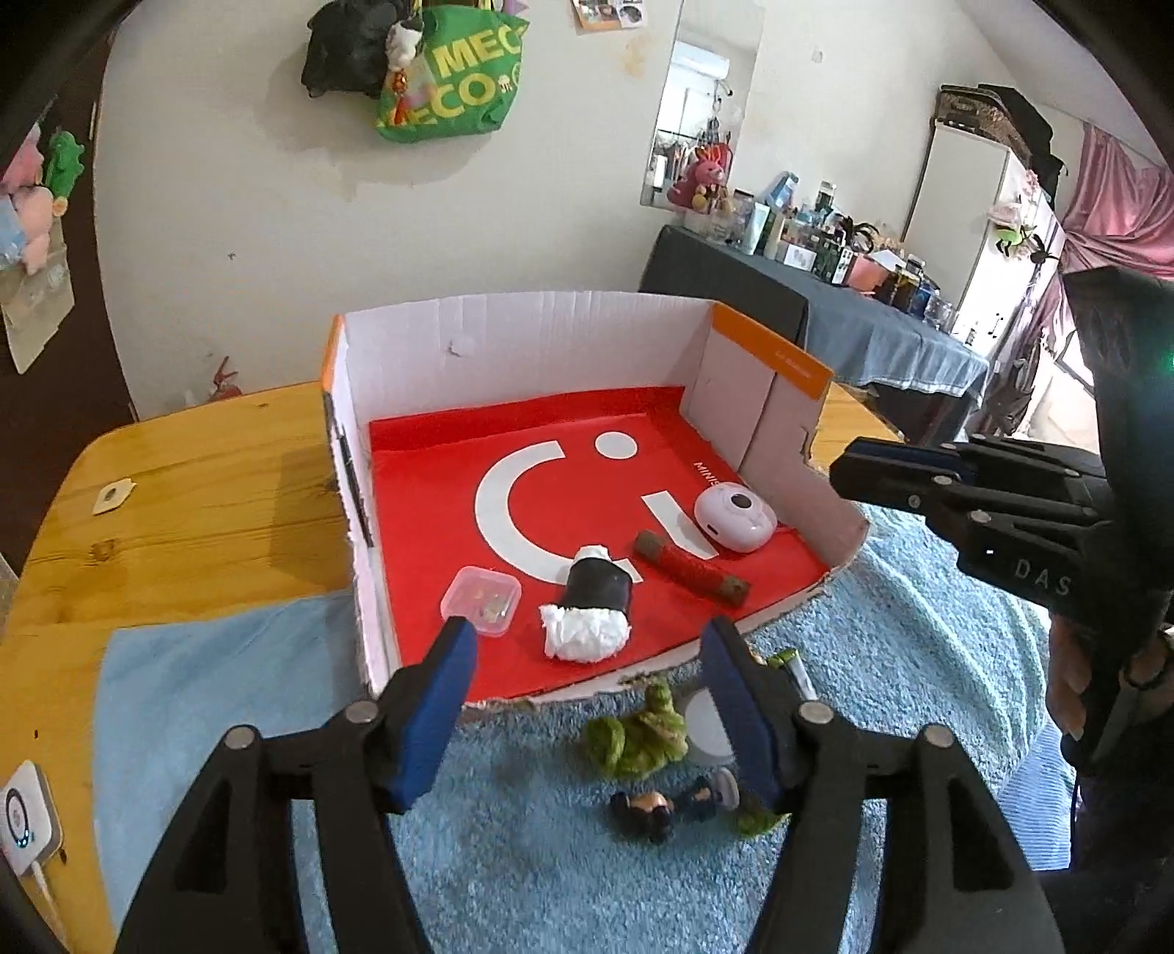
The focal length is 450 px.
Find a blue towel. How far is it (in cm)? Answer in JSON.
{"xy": [918, 624], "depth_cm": 24.5}
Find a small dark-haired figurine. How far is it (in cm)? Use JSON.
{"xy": [650, 808], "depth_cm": 14.9}
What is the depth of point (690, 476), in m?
0.33
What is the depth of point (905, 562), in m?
0.29
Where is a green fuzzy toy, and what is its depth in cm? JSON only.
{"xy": [639, 734], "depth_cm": 17.0}
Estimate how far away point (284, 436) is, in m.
0.32
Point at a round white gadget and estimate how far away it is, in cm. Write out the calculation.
Location: (736, 518)
Opposite edges: (700, 492), (767, 542)
Size in pixels = √((767 - 700)² + (542 - 492)²) = 84 px
Real size ≈ 5.3 cm
Depth = focal length · real size / size in pixels = 450 · 5.3 / 84 = 28.4 cm
